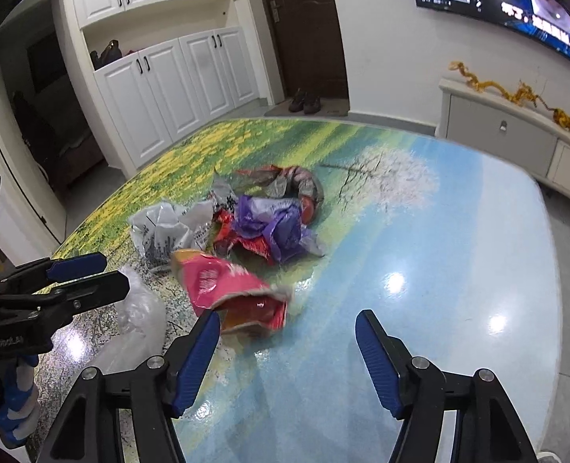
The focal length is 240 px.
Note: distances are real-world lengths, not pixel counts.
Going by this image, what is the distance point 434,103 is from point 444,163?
4.114ft

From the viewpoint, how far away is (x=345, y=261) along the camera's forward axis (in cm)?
15.7

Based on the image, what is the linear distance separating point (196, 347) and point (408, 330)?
107mm

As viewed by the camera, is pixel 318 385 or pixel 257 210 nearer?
pixel 318 385

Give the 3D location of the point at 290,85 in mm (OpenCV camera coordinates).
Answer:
(53, -1501, 2194)

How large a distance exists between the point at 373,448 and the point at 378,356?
0.172 feet

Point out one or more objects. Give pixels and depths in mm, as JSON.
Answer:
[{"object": "pink snack wrapper", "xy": [234, 292], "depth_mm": 116}]

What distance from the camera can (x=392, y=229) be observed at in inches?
6.61

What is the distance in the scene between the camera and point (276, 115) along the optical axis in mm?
1950

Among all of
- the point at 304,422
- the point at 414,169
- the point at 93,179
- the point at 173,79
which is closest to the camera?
the point at 304,422

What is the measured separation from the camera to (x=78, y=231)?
0.974 feet

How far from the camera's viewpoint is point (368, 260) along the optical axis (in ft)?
0.503

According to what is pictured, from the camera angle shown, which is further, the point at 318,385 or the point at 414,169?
the point at 414,169

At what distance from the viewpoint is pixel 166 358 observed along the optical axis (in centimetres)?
7.1

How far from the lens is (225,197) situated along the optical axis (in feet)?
0.639

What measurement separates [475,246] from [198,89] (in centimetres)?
214.3

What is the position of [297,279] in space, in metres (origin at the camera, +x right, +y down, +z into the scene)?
(0.008, 0.031, 0.154)

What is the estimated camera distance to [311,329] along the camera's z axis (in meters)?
0.128
